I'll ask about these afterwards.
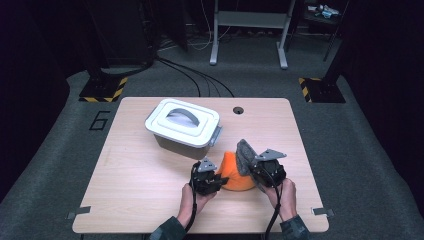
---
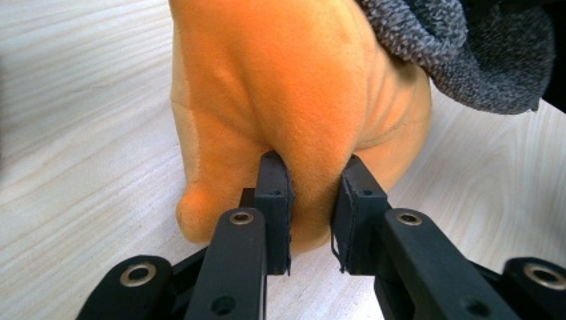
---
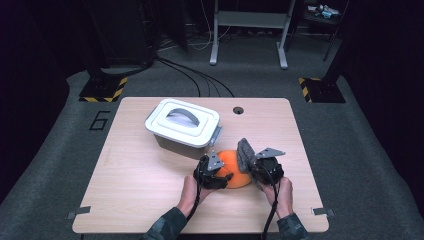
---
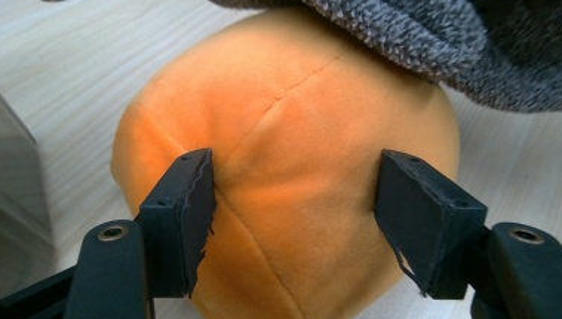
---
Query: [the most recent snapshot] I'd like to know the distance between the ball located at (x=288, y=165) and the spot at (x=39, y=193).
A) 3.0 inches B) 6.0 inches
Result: B) 6.0 inches
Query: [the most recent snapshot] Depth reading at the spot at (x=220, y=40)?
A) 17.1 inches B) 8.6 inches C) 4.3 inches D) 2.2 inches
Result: C) 4.3 inches
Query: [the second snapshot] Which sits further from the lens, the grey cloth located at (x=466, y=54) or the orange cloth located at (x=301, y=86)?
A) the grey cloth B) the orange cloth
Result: A) the grey cloth
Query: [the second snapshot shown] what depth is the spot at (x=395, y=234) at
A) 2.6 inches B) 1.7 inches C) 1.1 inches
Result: A) 2.6 inches
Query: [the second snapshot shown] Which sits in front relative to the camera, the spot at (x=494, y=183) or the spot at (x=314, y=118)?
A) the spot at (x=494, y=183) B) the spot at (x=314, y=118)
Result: B) the spot at (x=314, y=118)
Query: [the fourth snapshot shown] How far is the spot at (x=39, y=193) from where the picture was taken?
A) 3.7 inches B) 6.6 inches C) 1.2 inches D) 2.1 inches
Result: B) 6.6 inches
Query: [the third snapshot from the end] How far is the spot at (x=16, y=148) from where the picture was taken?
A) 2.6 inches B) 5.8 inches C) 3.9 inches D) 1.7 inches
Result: B) 5.8 inches
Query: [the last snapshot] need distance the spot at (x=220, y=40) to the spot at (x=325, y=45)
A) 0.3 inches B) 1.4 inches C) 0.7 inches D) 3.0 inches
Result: B) 1.4 inches
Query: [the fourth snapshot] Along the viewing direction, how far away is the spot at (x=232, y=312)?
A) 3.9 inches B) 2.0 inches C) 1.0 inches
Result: A) 3.9 inches
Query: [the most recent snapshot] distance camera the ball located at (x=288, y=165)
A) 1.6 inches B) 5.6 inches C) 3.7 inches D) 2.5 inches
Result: C) 3.7 inches
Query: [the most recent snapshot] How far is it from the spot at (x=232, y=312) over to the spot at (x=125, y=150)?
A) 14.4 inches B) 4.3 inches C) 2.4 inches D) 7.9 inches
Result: C) 2.4 inches
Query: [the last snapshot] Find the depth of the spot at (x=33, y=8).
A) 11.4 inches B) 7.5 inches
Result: A) 11.4 inches
